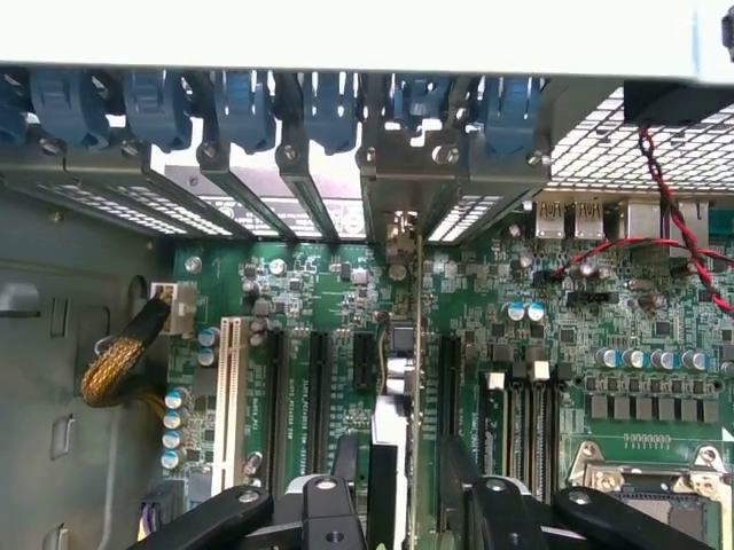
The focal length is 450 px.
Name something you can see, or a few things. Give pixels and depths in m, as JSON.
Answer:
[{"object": "gpu", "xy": [390, 430], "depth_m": 0.150}]

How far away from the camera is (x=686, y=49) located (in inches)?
2.80

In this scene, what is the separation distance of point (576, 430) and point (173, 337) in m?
0.20

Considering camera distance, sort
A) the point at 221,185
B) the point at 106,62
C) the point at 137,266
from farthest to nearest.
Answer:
the point at 137,266, the point at 221,185, the point at 106,62

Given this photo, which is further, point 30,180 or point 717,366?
point 717,366

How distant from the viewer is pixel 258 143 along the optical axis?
0.349 feet

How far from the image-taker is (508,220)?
8.40 inches

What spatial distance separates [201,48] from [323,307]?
15.7 centimetres

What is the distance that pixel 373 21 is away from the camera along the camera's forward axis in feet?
0.24

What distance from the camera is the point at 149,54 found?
2.86 inches

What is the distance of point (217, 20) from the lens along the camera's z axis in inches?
2.86

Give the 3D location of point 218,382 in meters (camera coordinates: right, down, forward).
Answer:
(-0.067, 0.046, 0.205)

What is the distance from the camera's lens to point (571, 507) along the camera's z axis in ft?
0.29

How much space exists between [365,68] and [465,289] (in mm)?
160

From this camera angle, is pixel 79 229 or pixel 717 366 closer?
pixel 79 229

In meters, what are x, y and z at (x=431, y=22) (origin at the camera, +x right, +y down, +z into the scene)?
(0.011, -0.042, 0.072)

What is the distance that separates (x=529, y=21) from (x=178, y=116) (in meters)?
0.08

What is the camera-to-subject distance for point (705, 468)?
0.688 ft
